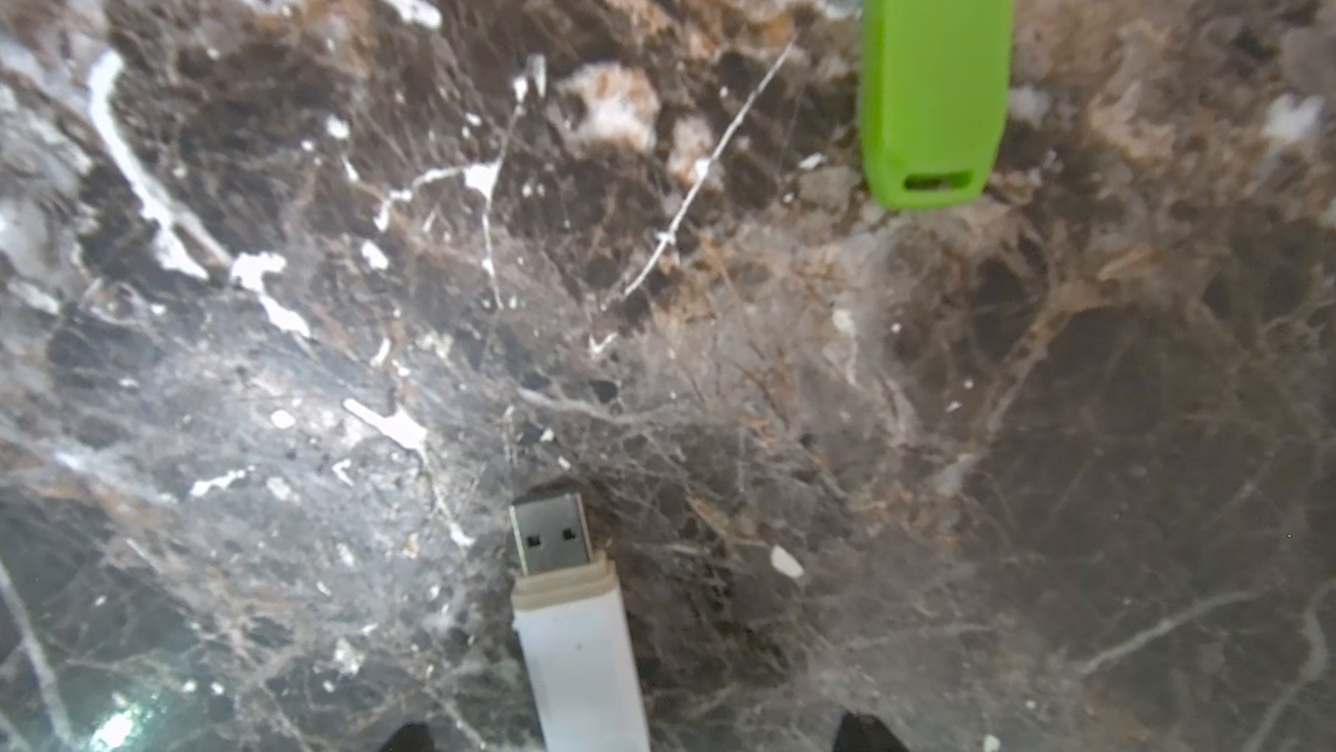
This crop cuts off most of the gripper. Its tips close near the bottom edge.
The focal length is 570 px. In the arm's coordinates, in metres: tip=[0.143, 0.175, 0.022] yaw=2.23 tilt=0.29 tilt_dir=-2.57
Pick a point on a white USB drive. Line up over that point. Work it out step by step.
White USB drive: pixel (579, 668)
Going straight down, the gripper lands at: (640, 721)
Error right in the image: about -0.010 m
Error up in the image: about 0.010 m
Image right, in the arm's axes = (cos(yaw), sin(yaw)) = (cos(2.23), sin(2.23)) = (-0.612, 0.790)
Image up, in the arm's axes = (-sin(yaw), cos(yaw)) = (-0.790, -0.612)
Move = error right * image right + error up * image up = -0.010 * (-0.612, 0.790) + 0.010 * (-0.790, -0.612) = (-0.002, -0.014) m
Goal = tip + move = (0.143, 0.175) + (-0.002, -0.014) = (0.141, 0.161) m
Length of the move = sqrt((-0.002)^2 + (-0.014)^2) = 0.014 m
Lined up before the move (within 0.02 m)? 0.014 < 0.02, so yes
